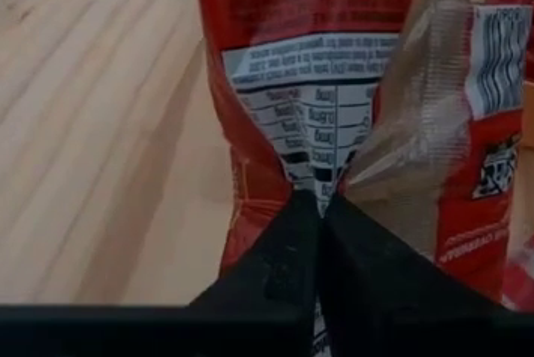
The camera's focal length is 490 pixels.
Suppose the picture is reflected across a vertical line. Would the barcode near x=503, y=21 then sit to the right or left of the nutrition label near x=301, y=77?
left
Swiping on a touchscreen showing this image from the nutrition label near x=301, y=77 straight over to the barcode near x=503, y=21, would the swipe go right or left?
right
